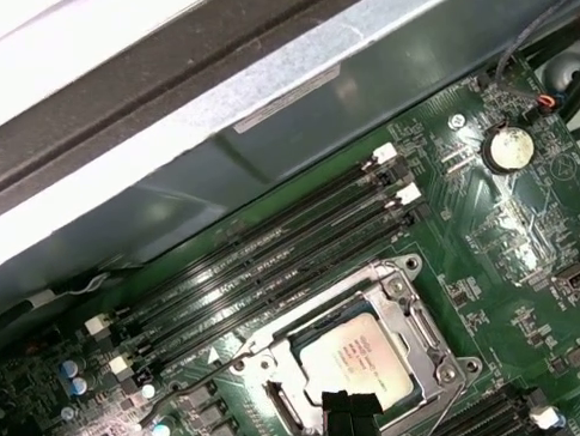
Please tell me the depth of the point at (146, 24) as seen from the camera. (Unit: mm) -> Along the camera's viewing axis, the point at (146, 24) is 258mm out.
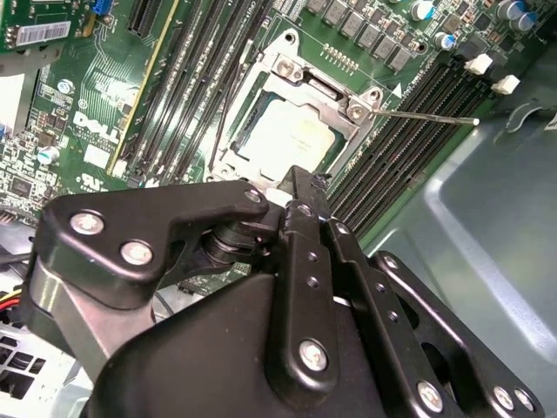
Please tell me the depth of the point at (399, 317) as seen from the camera. (Unit: mm) -> Along the camera's viewing axis, the point at (399, 317) is 86mm out.
